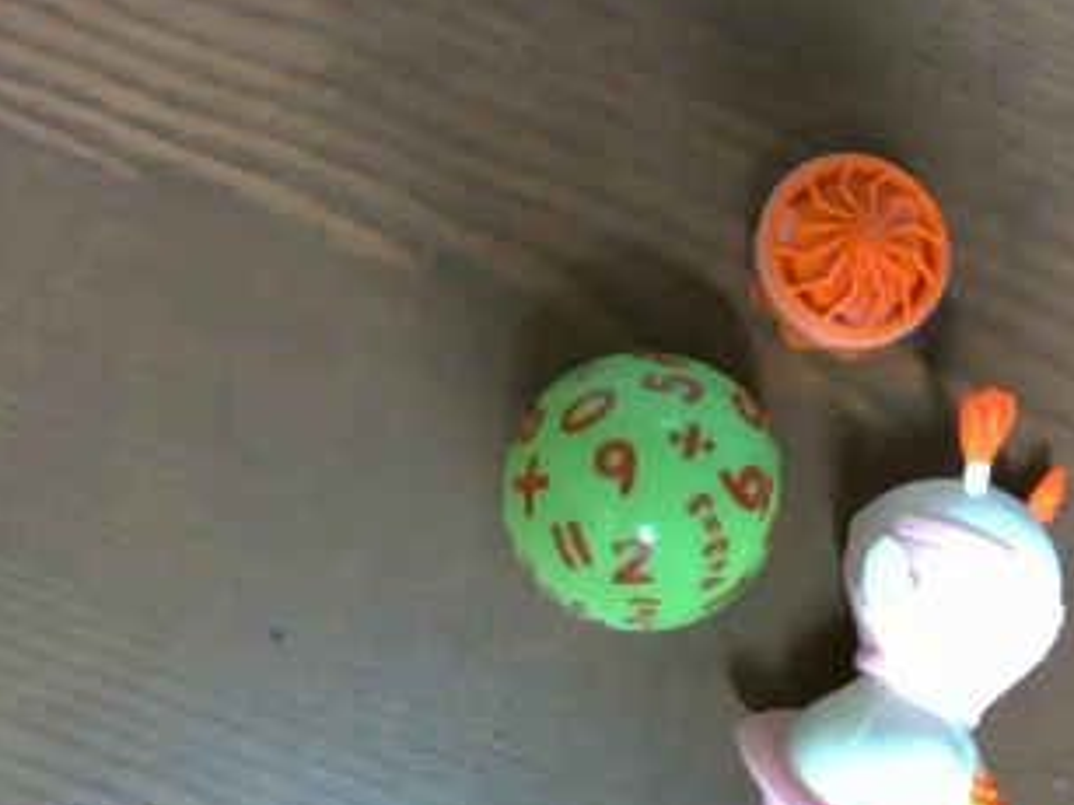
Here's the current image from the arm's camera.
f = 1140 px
Turn the image a quarter turn counterclockwise. Which of the green ball-like toy near column 641, row 460 or the small orange round toy near column 851, row 236 would then be further right?
Answer:
the green ball-like toy
Reading the picture like a line of English text, which of the small orange round toy near column 851, row 236 or the green ball-like toy near column 641, row 460 would you reach last?
Answer:
the small orange round toy
If the green ball-like toy near column 641, row 460 were pushed straight toward the small orange round toy near column 851, row 236, which way would it move from the camera's view, right or left?
Answer:
right
